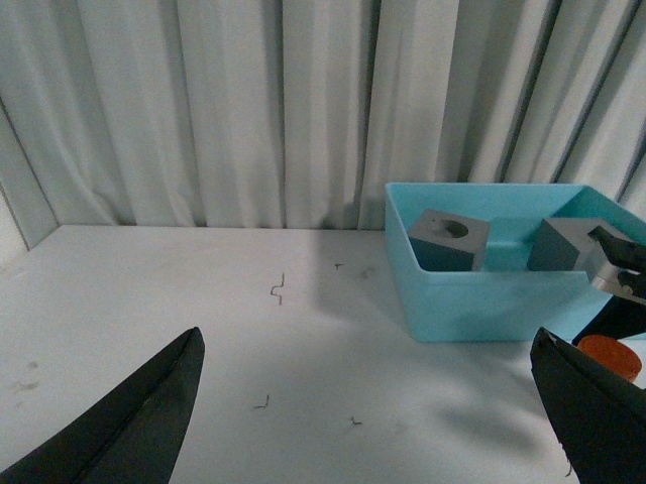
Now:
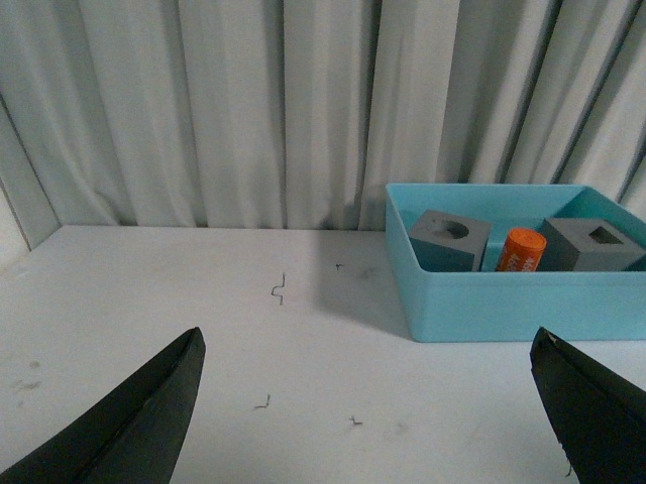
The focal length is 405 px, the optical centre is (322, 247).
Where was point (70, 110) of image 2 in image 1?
[68, 109]
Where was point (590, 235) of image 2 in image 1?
[589, 234]
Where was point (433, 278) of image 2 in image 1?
[433, 278]
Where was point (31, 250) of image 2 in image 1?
[30, 250]
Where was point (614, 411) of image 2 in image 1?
on the gripper
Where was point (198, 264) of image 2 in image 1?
[197, 264]
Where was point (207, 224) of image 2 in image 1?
[206, 223]
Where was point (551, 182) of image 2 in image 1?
[551, 181]
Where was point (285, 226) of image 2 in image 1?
[284, 225]
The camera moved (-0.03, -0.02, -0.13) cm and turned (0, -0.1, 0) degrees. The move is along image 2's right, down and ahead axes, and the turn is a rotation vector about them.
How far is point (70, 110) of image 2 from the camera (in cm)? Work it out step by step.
Same point in image 1: (68, 109)
Lens distortion: small
Without the rotation = (68, 109) rotated by (0, 0.1, 0) degrees = (69, 109)
Disparity in x = 69 − 70 = -1 px, too small to triangulate
Depth by eye ≈ 56.3 cm
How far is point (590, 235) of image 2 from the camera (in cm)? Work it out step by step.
Same point in image 1: (589, 234)
Lens distortion: small
Without the rotation = (589, 234) rotated by (0, 0.1, 0) degrees = (590, 234)
Disparity in y = 234 − 235 = -1 px, too small to triangulate
Depth by eye ≈ 53.9 cm
